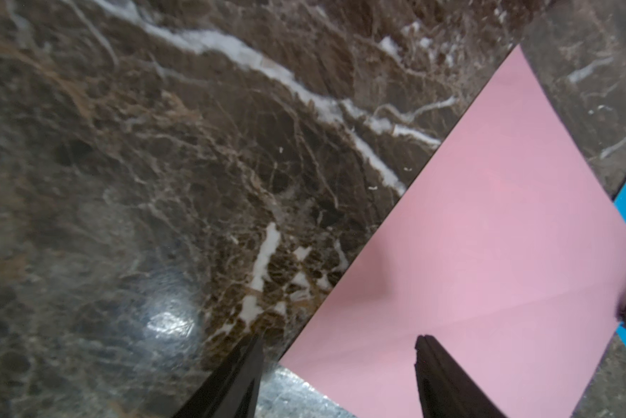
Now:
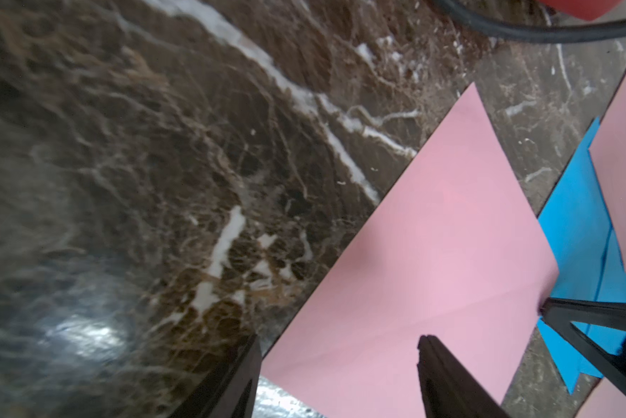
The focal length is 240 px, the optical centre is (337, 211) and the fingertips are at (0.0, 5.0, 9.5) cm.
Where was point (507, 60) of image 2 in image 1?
[568, 15]
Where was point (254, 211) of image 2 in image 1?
[288, 226]
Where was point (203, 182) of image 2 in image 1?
[239, 204]
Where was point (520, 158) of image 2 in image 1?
[592, 131]
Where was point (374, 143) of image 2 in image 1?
[406, 141]
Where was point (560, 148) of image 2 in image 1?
out of view
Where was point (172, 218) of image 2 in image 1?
[216, 240]
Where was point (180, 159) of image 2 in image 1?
[218, 185]
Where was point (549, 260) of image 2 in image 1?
out of view
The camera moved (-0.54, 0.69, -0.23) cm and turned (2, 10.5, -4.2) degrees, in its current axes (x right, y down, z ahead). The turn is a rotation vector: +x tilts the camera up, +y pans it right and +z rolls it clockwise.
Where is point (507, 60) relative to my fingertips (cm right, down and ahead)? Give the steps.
Match in image 1: (568, 15)
Lens distortion: small
With the camera's turn undone = (568, 15) rotated by (-2, -10.5, 4.2) degrees = (502, 67)
Disparity in y = 67 - 60 = 7 px, too small to triangulate
Estimated depth: about 16.8 cm
Right of the camera: about 12.0 cm
Down from the camera: about -10.0 cm
From the fingertips = (right, down, depth) - fingertips = (12.0, -10.0, 16.8) - (0.0, 5.0, 9.5) = (12.0, -15.0, 7.3) cm
Would the fingertips close on that exact spot? no
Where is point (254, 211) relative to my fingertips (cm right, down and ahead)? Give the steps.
Match in image 1: (288, 226)
Lens distortion: small
With the camera's turn undone = (288, 226) rotated by (-2, -10.5, 4.2) degrees = (238, 230)
Disparity in y = 230 - 211 = 19 px
Pixels from centre = 230 - 211 = 19 px
Depth = (focal length * move down - pixels from centre * move ahead) / disparity = (240 * 0.69 - 19 * (-0.23)) / 19 = (165.6 - (-4.37)) / 19 = 169.97 / 19 = 8.9 cm
Right of the camera = (x - centre x) * depth / focal length = (254 - 337) * 8.9 / 240 = -3.1 cm
Down from the camera = (y - centre y) * depth / focal length = (211 - 211) * 8.9 / 240 = 0.0 cm
From the fingertips = (right, down, depth) - fingertips = (-3.1, 0.0, 8.9) - (0.0, 5.0, 9.5) = (-3.1, -5.0, -0.6) cm
Would the fingertips close on that exact spot? no
